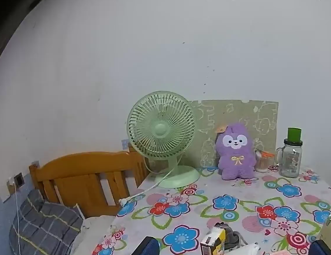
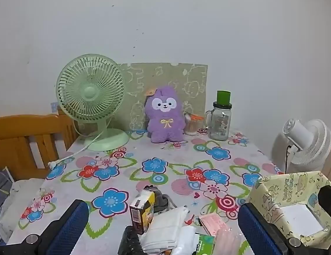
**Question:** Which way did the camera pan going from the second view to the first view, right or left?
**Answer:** left

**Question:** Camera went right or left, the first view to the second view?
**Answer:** right

